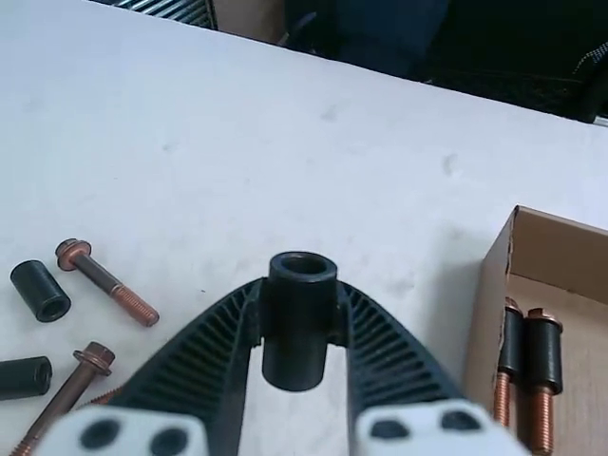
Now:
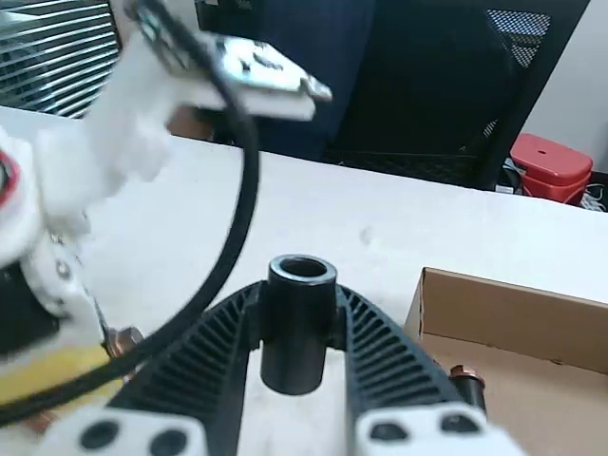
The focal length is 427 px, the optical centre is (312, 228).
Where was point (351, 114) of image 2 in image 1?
[443, 23]
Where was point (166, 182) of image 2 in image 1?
[248, 92]
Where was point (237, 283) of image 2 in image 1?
[315, 201]
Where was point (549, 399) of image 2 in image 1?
out of view
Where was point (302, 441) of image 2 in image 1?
hidden
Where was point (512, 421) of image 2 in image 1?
[584, 367]
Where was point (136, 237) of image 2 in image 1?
[221, 147]
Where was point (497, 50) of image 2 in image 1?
out of view
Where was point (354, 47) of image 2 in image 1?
out of view
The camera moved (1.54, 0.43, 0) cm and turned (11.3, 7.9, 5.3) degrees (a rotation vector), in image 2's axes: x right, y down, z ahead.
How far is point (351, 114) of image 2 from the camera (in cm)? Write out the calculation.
Match in image 1: (443, 23)
Lens distortion: small
With the camera's turn undone = (443, 23) rotated by (-11.3, -7.9, -5.3) degrees = (360, 116)
Shift in x = 360 − 351 = 9 px, too small to triangulate
Depth by eye ≈ 70.4 cm
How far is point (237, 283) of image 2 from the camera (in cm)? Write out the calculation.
Match in image 1: (315, 201)
Lens distortion: small
With the camera's turn undone = (315, 201) rotated by (-11.3, -7.9, -5.3) degrees = (257, 288)
Shift in x = 257 − 237 = 20 px
Pixels from centre = 257 − 312 = -55 px
Depth = (focal length × move right − pixels from centre × move ahead) / shift = (427 × 1.54 − (-55) × 0) / 20 = (657.58 − 0) / 20 = 657.58 / 20 = 32.9 cm
